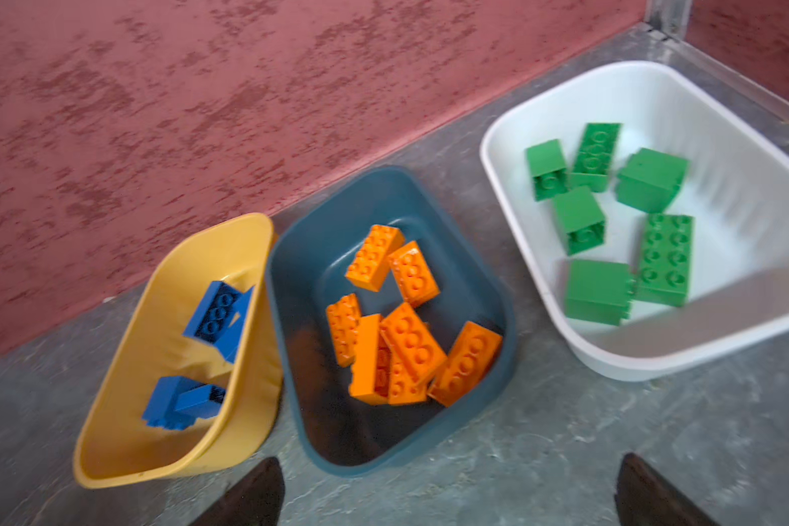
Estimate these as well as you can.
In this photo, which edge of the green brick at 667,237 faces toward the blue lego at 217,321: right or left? left
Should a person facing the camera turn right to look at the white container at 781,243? no
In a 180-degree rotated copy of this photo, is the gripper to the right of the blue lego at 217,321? no
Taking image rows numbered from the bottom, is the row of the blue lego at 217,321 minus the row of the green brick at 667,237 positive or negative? negative
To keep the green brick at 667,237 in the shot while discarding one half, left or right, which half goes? left
